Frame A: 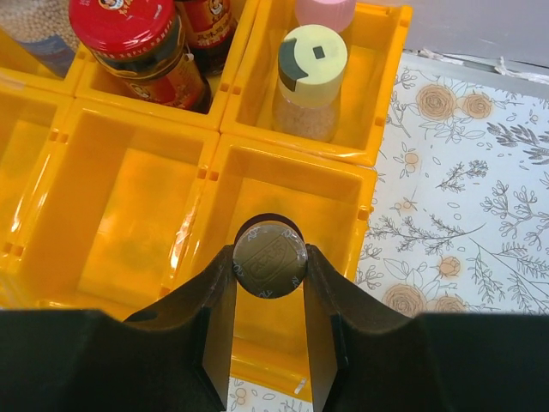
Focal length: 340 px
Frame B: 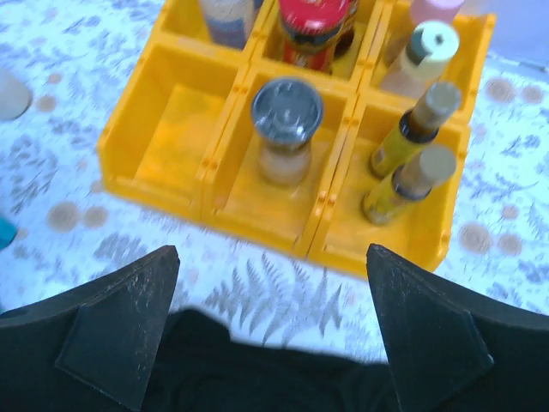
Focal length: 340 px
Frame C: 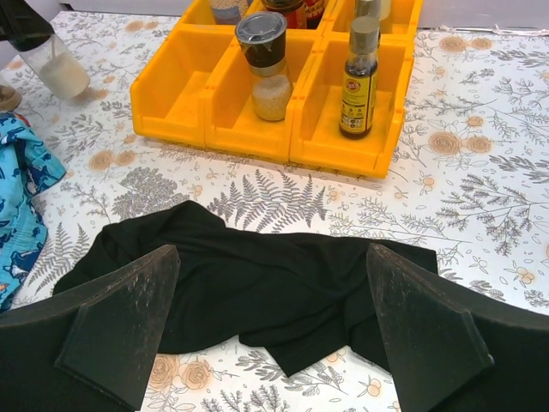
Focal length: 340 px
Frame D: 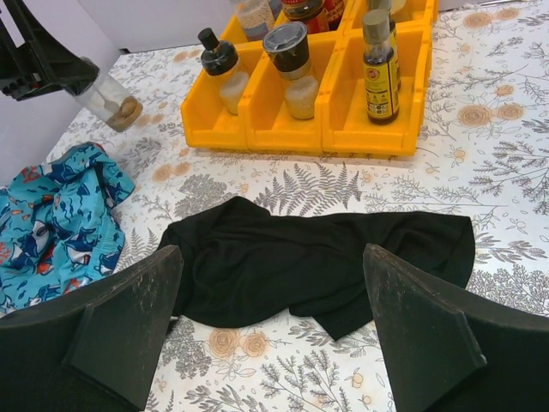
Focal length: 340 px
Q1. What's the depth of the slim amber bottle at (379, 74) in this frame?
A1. around 413mm

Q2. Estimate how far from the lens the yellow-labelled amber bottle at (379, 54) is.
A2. around 396mm

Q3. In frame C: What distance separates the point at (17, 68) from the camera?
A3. around 687mm

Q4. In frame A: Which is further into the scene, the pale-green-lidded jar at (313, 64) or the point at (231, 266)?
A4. the pale-green-lidded jar at (313, 64)

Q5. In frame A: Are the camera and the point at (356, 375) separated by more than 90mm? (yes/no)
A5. no

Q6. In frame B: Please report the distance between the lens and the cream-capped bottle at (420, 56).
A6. around 326mm

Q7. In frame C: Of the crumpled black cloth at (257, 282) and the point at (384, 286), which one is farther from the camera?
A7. the crumpled black cloth at (257, 282)

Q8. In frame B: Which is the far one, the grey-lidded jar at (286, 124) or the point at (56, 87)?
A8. the point at (56, 87)

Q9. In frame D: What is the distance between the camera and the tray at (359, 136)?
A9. around 436mm

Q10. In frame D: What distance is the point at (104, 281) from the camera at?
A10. around 99mm

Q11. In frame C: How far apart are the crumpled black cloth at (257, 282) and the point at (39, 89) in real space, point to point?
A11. around 599mm

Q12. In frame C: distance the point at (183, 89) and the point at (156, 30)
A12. around 214mm

